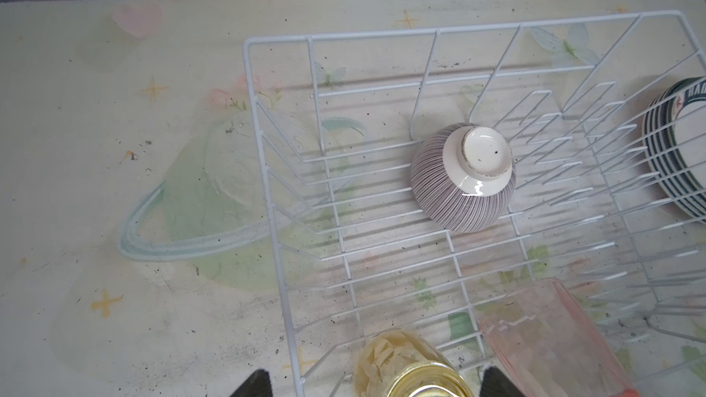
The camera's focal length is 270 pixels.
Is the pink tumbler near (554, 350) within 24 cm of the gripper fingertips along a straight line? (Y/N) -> Y
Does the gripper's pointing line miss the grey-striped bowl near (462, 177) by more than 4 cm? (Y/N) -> Y
